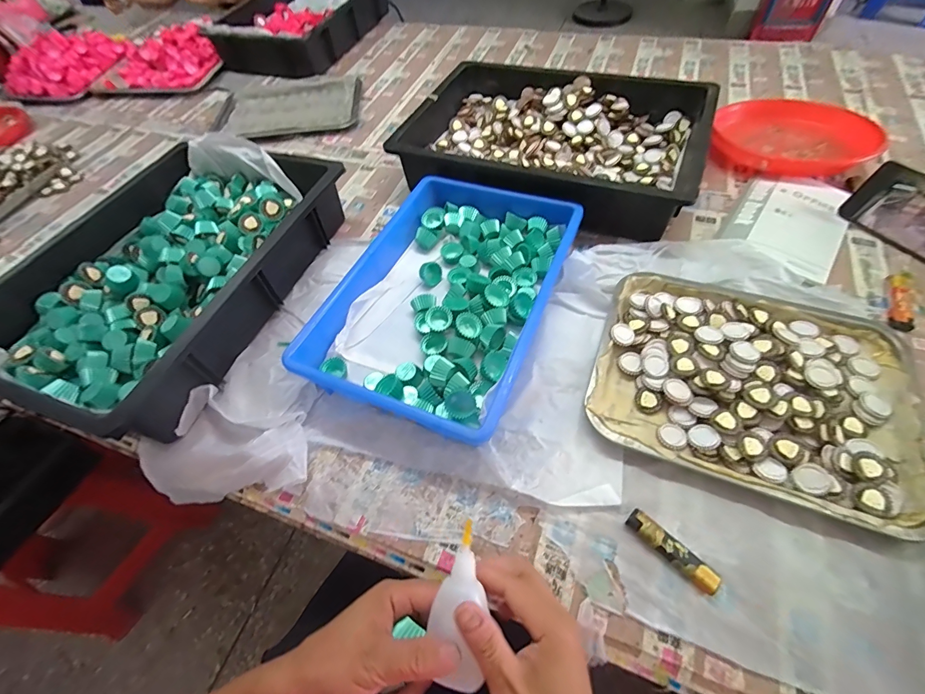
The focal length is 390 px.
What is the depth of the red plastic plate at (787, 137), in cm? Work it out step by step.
Edge pixels: (710, 135), (887, 145)
Physical size ≈ 29.2 cm
Size in pixels = sqrt((887 - 710)^2 + (145 - 135)^2) = 177 px
Distance from the camera = focal length * physical size / size in pixels = 390 * 29.2 / 177 = 64.3 cm
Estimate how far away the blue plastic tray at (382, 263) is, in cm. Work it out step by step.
Edge pixels: (475, 184), (383, 411)
Physical size ≈ 31.1 cm
Size in pixels = sqrt((475 - 383)^2 + (411 - 184)^2) = 245 px
Distance from the camera = focal length * physical size / size in pixels = 390 * 31.1 / 245 = 49.5 cm
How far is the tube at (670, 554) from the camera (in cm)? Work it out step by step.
Edge pixels: (629, 514), (718, 589)
Physical size ≈ 10.2 cm
Size in pixels = sqrt((718 - 629)^2 + (589 - 514)^2) = 116 px
Distance from the camera = focal length * physical size / size in pixels = 390 * 10.2 / 116 = 34.3 cm
